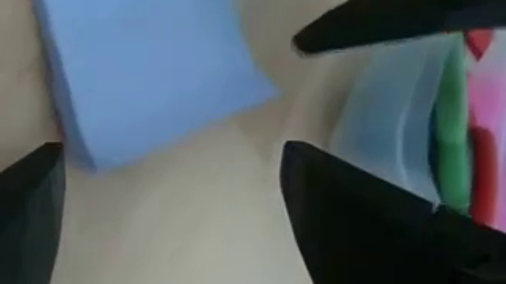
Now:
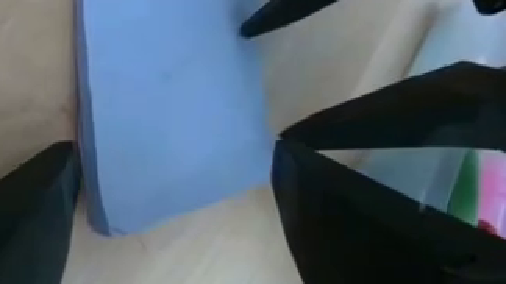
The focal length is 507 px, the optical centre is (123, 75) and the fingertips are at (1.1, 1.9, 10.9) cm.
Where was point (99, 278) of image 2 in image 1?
[91, 209]
